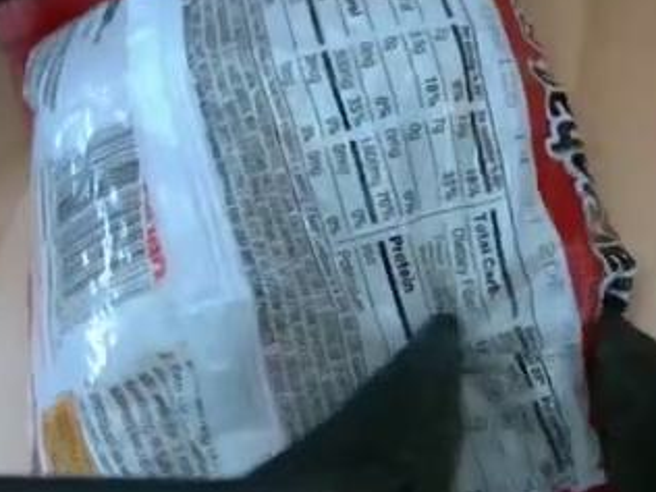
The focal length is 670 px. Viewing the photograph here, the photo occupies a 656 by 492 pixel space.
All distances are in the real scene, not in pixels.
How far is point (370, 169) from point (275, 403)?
0.123 feet

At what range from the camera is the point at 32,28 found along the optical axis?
0.149 m

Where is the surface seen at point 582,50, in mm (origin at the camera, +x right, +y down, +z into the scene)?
(49, -38, 124)

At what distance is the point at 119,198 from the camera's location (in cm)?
11.7

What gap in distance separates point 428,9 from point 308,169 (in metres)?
0.034

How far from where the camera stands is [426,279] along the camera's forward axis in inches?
3.96

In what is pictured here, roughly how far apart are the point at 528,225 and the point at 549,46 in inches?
1.91

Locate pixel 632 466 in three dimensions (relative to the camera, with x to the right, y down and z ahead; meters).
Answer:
(0.038, 0.028, 0.079)

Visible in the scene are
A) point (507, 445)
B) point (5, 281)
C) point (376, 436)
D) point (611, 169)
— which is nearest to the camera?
point (376, 436)

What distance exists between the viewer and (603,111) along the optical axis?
11.7 cm

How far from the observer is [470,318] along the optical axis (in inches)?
3.85

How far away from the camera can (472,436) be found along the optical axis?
93mm

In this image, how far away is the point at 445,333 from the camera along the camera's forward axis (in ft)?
0.311

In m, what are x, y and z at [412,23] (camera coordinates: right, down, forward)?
(0.014, -0.037, 0.111)

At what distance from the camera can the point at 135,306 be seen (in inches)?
4.29

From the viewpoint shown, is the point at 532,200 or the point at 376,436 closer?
the point at 376,436

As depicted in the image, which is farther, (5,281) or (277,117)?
(5,281)

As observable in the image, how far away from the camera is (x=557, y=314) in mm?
95

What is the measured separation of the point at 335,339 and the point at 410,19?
5.4cm

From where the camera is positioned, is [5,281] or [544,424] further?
[5,281]

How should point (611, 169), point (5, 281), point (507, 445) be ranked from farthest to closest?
point (5, 281)
point (611, 169)
point (507, 445)

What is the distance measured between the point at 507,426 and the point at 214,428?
0.042 m

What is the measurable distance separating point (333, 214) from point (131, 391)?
39 millimetres
